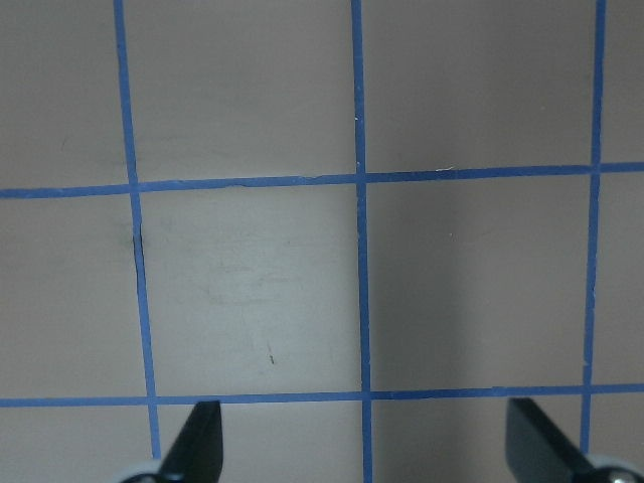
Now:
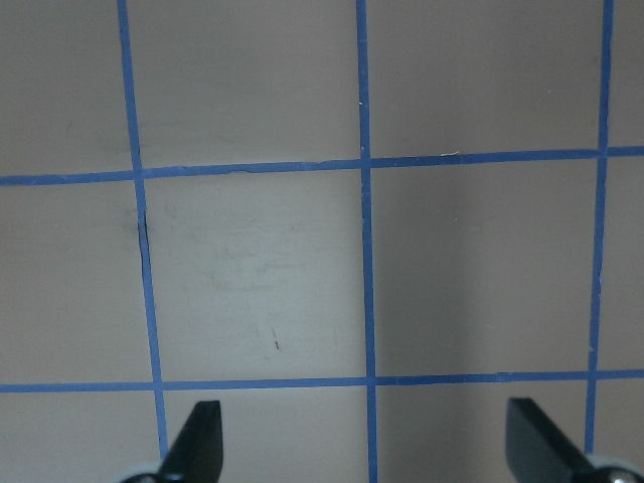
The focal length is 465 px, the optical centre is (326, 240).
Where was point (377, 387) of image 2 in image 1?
[373, 402]
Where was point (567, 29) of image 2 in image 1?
[559, 48]
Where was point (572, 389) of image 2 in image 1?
[566, 404]
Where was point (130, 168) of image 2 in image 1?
[126, 182]
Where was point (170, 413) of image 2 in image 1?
[164, 428]
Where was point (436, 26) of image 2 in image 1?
[431, 44]
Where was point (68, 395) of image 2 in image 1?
[61, 410]
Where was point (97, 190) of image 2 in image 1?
[92, 204]
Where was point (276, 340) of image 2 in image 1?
[271, 355]
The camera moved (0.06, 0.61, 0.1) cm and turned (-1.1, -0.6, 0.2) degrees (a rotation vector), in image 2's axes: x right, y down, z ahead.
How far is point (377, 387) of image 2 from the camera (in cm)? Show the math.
Same point in image 1: (373, 402)
Lens distortion: small
With the camera's turn undone = (373, 402) rotated by (1.1, 0.6, -0.2) degrees = (378, 392)
Parallax in y = 392 − 387 = 5 px, too small to triangulate
Depth ≈ 51.7 cm
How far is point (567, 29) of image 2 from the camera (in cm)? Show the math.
Same point in image 1: (559, 48)
Lens distortion: small
With the camera's turn undone = (559, 48) rotated by (1.1, 0.6, -0.2) degrees = (566, 36)
Parallax in y = 36 − 29 = 7 px, too small to triangulate
Depth ≈ 45.7 cm
